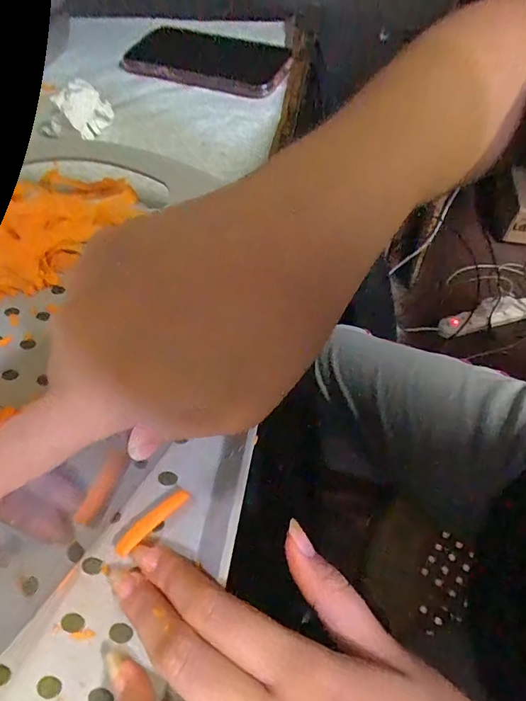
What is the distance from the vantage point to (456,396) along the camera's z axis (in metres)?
0.47

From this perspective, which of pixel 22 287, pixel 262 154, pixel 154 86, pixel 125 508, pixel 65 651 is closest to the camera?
pixel 65 651

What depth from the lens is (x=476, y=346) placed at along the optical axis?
1158 millimetres

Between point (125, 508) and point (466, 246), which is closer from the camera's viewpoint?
point (125, 508)

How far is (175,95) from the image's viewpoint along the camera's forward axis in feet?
1.33

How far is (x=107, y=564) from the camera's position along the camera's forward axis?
7.53 inches

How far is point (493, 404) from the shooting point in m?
0.45

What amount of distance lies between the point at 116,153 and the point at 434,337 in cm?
102.8

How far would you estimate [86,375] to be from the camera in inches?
4.99

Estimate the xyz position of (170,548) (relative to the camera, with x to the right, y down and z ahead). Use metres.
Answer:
(-0.040, 0.086, 0.194)

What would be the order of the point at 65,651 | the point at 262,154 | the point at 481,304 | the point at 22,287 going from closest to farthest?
the point at 65,651
the point at 22,287
the point at 262,154
the point at 481,304

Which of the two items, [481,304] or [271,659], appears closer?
[271,659]

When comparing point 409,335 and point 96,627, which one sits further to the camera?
point 409,335

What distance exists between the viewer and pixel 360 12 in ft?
1.28

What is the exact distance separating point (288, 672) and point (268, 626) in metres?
0.01

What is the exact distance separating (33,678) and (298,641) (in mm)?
104

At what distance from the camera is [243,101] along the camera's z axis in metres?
0.40

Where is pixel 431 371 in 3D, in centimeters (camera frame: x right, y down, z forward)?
(18.8, 2.3, 49.7)

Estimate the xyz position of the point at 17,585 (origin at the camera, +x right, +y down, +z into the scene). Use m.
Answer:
(-0.103, 0.098, 0.186)

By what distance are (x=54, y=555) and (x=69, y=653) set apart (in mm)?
38

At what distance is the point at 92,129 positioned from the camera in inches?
14.76

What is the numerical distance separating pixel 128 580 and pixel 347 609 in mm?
89

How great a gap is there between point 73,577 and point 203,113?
367 millimetres
